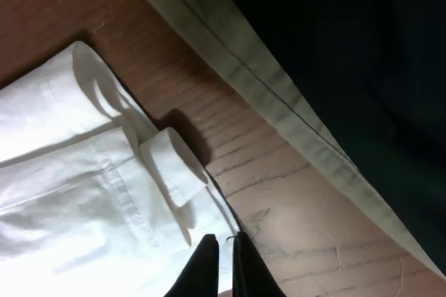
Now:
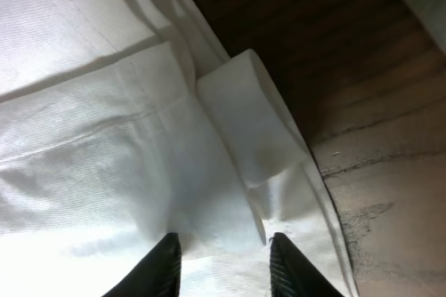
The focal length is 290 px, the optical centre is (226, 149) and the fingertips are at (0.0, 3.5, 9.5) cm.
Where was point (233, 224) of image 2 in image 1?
[168, 235]
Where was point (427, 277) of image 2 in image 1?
[299, 255]
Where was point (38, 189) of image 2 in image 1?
[34, 224]
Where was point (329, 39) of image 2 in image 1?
[212, 118]
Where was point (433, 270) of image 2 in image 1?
[301, 250]
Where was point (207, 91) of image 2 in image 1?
[145, 152]
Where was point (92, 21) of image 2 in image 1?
[72, 115]
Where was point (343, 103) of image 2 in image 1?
[227, 152]
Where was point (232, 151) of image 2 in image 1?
[163, 188]
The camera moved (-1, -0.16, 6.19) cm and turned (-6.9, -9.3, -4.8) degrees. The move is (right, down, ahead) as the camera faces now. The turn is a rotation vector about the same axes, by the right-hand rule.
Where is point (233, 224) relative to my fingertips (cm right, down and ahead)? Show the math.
Match in image 1: (168, 235)
Lens distortion: small
Corrected for the turn = (168, 235) rotated by (6.9, 9.3, 4.8) degrees = (212, 194)
Disparity in y = 194 - 224 = -30 px
Pixels from centre = 194 - 149 = 45 px
Depth = (focal length * move down - pixels from centre * move ahead) / disparity = (290 * (-0.16) - 45 * 6.19) / (-30) = (-46.4 - 278.55) / (-30) = -324.95 / (-30) = 10.8 cm
Right of the camera = (x - centre x) * depth / focal length = (233 - 226) * 10.8 / 290 = 0.3 cm
Down from the camera = (y - centre y) * depth / focal length = (224 - 149) * 10.8 / 290 = 2.8 cm
From the fingertips = (right, down, depth) - fingertips = (0.3, 2.8, 10.8) - (0.0, 3.5, 9.5) = (0.3, -0.7, 1.3) cm
Is that point where the fingertips would close? maybe
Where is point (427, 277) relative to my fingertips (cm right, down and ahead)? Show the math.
Match in image 1: (299, 255)
Lens distortion: small
Corrected for the turn = (299, 255) rotated by (6.9, 9.3, 4.8) degrees = (340, 229)
Disparity in x = 340 - 427 = -87 px
Pixels from centre = 340 - 226 = 114 px
Depth = (focal length * move right - pixels from centre * move ahead) / disparity = (290 * (-1) - 114 * 6.19) / (-87) = (-290 - 705.66) / (-87) = -995.66 / (-87) = 11.4 cm
Right of the camera = (x - centre x) * depth / focal length = (427 - 226) * 11.4 / 290 = 7.9 cm
Down from the camera = (y - centre y) * depth / focal length = (277 - 149) * 11.4 / 290 = 5.0 cm
From the fingertips = (right, down, depth) - fingertips = (7.9, 5.0, 11.4) - (0.0, 3.5, 9.5) = (7.9, 1.5, 1.9) cm
Is that point where the fingertips would close? no
